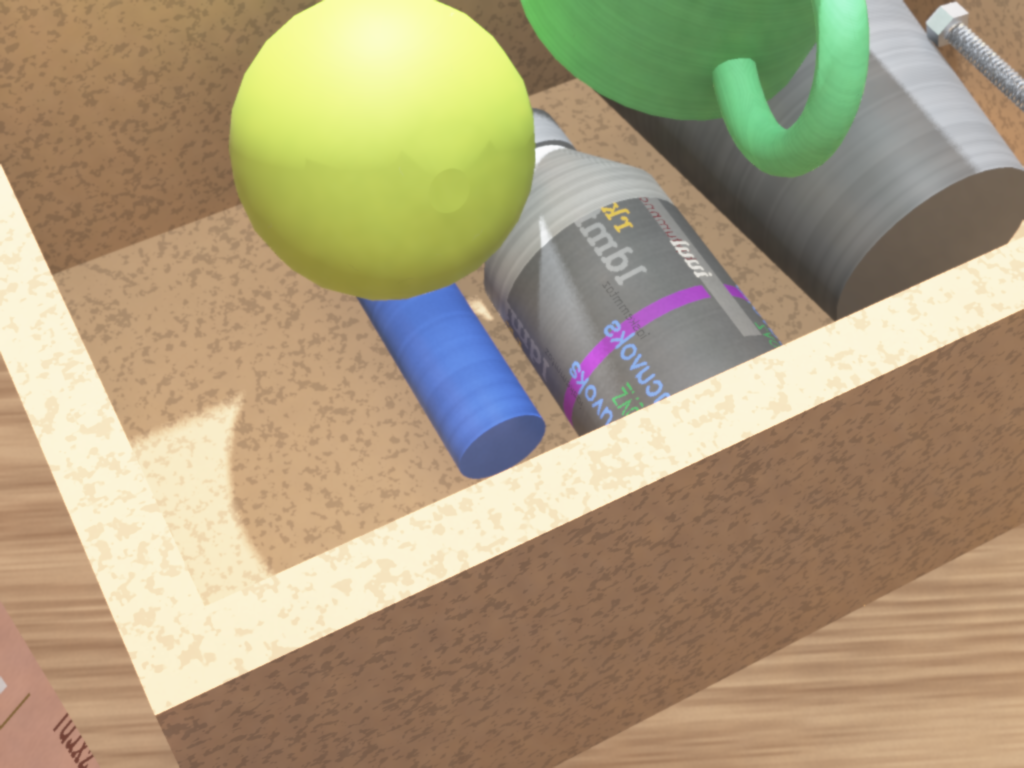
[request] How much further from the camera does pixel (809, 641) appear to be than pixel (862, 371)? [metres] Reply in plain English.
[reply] The range offset of pixel (809, 641) beyond pixel (862, 371) is 0.102 m.
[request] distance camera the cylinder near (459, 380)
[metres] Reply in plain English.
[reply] The camera is separated from the cylinder near (459, 380) by 0.371 m.
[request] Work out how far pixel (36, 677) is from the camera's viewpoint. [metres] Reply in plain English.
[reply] Looking through the camera, pixel (36, 677) is about 0.183 m away.
